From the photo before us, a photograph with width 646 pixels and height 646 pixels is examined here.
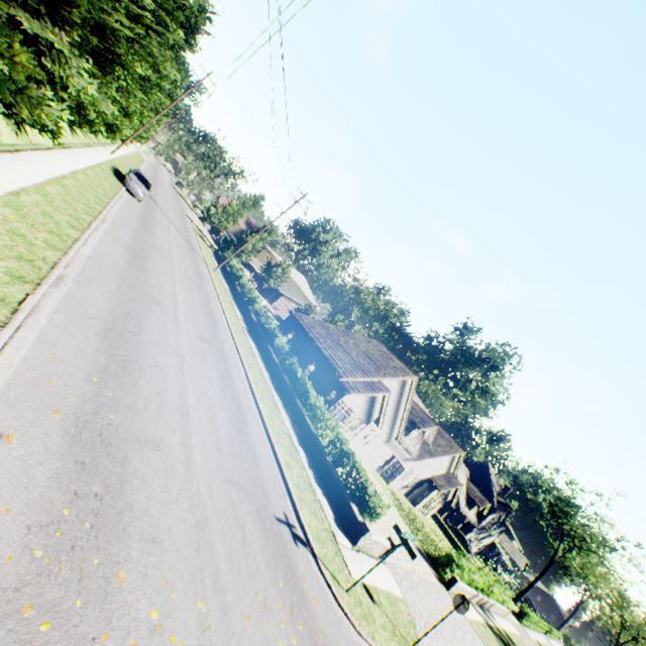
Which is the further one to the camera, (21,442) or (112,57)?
(112,57)

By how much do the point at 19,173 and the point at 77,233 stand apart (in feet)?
8.22

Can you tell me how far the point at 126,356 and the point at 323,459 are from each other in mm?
10025

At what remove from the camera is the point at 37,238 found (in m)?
8.75

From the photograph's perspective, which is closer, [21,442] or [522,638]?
[21,442]

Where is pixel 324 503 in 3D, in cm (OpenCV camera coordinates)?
(6, 712, 1277)

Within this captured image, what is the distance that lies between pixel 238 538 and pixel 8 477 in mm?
4609

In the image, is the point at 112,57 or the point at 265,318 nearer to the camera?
the point at 112,57

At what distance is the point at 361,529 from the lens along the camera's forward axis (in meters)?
12.3

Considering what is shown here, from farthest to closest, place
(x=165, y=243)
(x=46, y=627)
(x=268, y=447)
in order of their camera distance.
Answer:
(x=165, y=243) → (x=268, y=447) → (x=46, y=627)

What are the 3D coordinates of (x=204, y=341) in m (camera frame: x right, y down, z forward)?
(-5.39, 0.85, 14.68)

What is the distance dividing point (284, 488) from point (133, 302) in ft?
27.1

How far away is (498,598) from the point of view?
98.5 ft

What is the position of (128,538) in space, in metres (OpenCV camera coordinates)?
(-3.00, 3.33, 4.99)

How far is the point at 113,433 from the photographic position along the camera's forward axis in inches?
247

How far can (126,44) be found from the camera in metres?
12.1

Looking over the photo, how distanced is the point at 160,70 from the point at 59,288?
66.5ft

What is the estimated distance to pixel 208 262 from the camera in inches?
1289

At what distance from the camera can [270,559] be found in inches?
297

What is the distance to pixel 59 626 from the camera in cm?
359

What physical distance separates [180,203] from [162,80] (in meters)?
37.1

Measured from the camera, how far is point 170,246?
75.7 ft

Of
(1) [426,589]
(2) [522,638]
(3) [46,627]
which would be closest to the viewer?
(3) [46,627]
